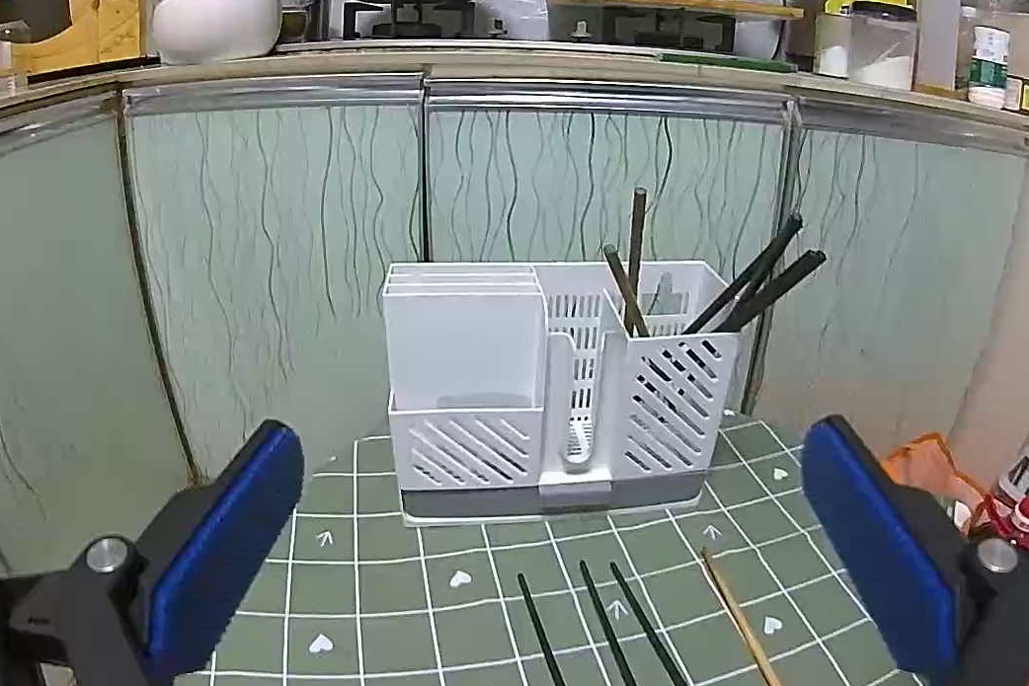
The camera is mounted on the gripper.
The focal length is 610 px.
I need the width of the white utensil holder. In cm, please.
23.8 centimeters.
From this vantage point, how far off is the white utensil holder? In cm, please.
41.4 centimeters.
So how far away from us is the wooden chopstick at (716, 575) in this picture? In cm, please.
38.2 centimeters.
